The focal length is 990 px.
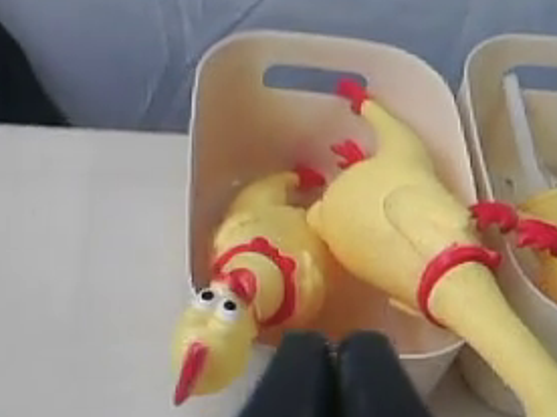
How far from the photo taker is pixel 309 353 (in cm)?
10.9

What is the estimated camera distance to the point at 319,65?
694 mm

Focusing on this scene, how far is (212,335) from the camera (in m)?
0.436

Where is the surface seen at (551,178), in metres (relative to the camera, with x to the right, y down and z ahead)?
(0.225, -0.025, 0.809)

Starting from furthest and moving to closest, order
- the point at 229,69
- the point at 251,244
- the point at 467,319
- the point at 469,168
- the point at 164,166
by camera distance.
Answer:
1. the point at 164,166
2. the point at 229,69
3. the point at 469,168
4. the point at 251,244
5. the point at 467,319

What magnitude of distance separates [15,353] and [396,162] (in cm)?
28.0

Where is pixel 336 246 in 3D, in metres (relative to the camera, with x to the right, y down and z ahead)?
(0.035, 0.023, 0.608)

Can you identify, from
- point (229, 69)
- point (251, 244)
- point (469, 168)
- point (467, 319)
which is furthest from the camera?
point (229, 69)

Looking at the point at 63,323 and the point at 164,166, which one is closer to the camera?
the point at 63,323

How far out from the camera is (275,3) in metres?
0.886

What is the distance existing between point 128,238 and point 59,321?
0.082 metres

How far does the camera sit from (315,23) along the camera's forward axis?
2.965ft

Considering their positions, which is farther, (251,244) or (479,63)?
(479,63)

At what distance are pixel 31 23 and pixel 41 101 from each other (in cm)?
16.2

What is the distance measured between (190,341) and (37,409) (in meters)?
0.251

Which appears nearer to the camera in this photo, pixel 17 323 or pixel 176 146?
pixel 17 323

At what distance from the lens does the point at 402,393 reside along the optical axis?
0.330 feet

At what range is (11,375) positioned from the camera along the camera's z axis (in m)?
0.659

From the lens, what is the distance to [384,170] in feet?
1.956

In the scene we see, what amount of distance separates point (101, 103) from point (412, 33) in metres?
0.327

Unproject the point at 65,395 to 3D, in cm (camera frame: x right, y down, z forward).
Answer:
(-13.6, 11.9, 65.6)

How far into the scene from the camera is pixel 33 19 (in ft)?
3.071

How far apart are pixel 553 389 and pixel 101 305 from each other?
33.6 centimetres
